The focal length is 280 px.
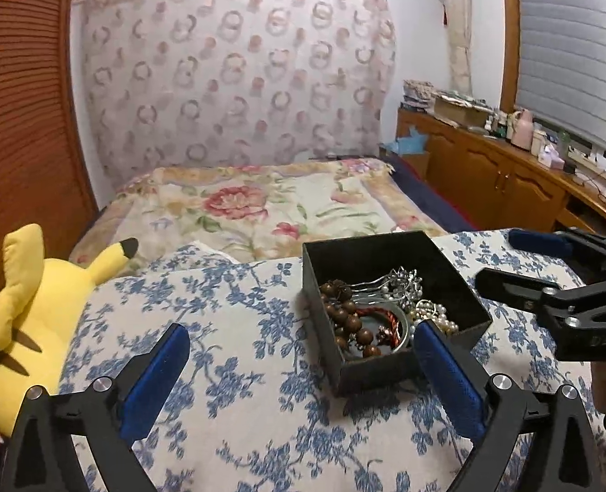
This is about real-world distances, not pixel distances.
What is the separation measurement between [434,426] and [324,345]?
11.1 centimetres

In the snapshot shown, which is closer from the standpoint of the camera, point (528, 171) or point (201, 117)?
point (528, 171)

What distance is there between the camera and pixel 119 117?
1536 mm

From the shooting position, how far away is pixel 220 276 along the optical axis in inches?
11.74

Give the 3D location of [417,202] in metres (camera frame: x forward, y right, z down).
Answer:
(1.090, 0.476, -0.182)

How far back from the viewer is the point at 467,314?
206 millimetres

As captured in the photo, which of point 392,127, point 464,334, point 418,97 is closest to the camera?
point 464,334

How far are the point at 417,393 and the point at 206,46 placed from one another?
206.7 cm

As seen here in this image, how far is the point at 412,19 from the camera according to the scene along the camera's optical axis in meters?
1.564

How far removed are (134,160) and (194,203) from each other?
117.4 cm

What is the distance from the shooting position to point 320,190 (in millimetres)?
1163

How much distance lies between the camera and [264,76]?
5.524 feet

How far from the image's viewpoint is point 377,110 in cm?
195.4

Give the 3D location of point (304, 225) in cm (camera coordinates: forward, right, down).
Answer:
(92.8, 0.5, -6.9)

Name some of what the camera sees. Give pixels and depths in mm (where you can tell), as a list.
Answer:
- wooden cabinet [507, 181]: 1170 mm
- floral bedspread [257, 208]: 1022 mm
- blue-flowered cloth [235, 413]: 178 mm
- black open box [371, 372]: 171 mm
- yellow plush toy [30, 313]
- red cord bracelet [382, 318]

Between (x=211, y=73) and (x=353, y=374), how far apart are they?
6.557 ft

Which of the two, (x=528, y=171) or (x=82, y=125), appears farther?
(x=82, y=125)

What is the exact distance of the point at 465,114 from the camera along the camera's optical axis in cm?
138.2
